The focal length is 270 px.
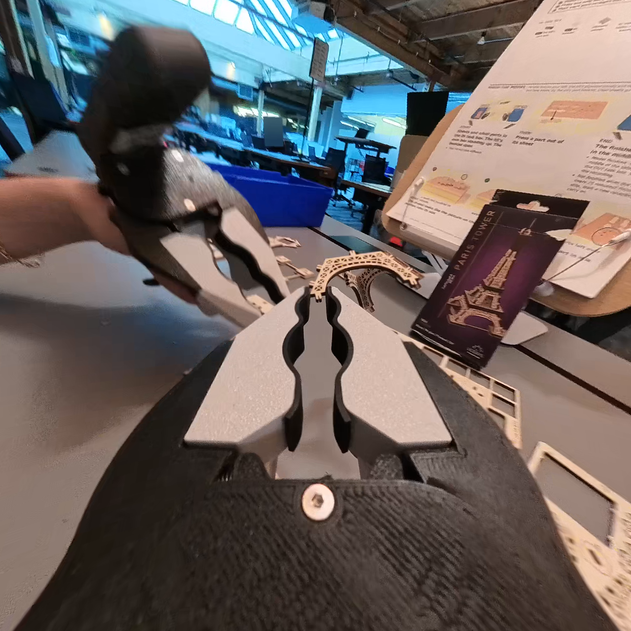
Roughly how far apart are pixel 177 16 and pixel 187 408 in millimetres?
7211

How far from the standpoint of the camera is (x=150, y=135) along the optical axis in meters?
0.173

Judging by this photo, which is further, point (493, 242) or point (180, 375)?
point (493, 242)

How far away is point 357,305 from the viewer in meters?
0.114

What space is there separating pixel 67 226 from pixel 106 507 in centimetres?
26.0

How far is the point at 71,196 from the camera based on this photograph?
211 millimetres

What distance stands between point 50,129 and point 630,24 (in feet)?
11.516

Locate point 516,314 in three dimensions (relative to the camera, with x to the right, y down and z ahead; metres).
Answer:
(0.215, -0.001, 0.287)

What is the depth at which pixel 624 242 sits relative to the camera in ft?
0.897

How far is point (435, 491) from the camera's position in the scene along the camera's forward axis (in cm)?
5.1

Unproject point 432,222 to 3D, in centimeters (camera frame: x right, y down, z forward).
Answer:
(17.4, -13.7, 39.5)

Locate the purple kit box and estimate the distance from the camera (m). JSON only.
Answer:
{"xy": [484, 287], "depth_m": 0.310}

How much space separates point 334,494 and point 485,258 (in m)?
0.346

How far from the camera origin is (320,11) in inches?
154.34

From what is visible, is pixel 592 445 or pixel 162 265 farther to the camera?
pixel 592 445

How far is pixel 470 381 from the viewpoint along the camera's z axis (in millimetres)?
285

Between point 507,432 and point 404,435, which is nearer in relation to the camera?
point 404,435

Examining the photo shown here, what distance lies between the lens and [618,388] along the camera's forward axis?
336 millimetres
